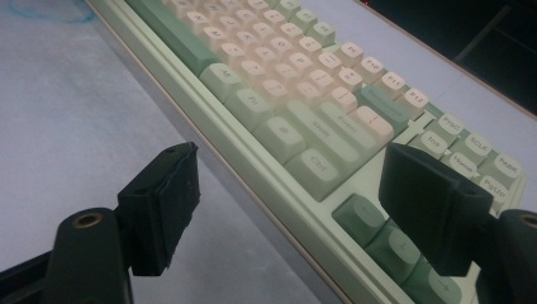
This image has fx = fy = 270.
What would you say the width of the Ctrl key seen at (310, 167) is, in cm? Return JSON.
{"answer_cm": 2.1}
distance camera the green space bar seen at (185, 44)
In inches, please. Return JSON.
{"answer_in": 6.1}
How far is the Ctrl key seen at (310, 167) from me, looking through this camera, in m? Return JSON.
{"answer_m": 0.123}
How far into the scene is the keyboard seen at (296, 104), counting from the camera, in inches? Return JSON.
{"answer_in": 5.8}
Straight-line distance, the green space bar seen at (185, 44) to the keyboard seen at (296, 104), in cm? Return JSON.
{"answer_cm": 7.2}
